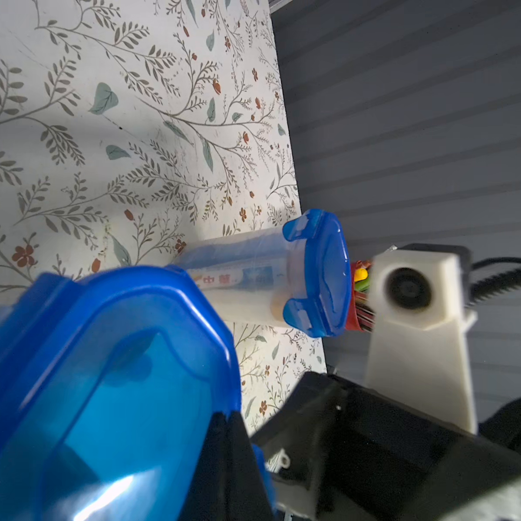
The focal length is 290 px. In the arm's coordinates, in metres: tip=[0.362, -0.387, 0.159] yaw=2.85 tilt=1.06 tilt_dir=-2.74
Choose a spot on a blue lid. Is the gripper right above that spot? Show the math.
Blue lid: at (317, 313)
Spot straight below the gripper: (32, 367)
Offset right in the image ≈ 0.113 m
Offset up in the image ≈ 0.030 m
Image right, in the arm's axes = (cos(yaw), sin(yaw)) = (cos(2.85), sin(2.85)) = (-0.958, 0.287)
Image up, in the arm's axes = (-sin(yaw), cos(yaw)) = (-0.287, -0.958)
Move = offset right * image right + offset up * image up = 0.113 * (-0.958, 0.287) + 0.030 * (-0.287, -0.958) = (-0.117, 0.004) m
Target = tip + move = (0.362, -0.387) + (-0.117, 0.004) = (0.245, -0.383) m
Length of the move = sqrt((-0.117)^2 + 0.004^2) = 0.117 m
Lined up (within 0.02 m)? 0.117 >= 0.02, so no
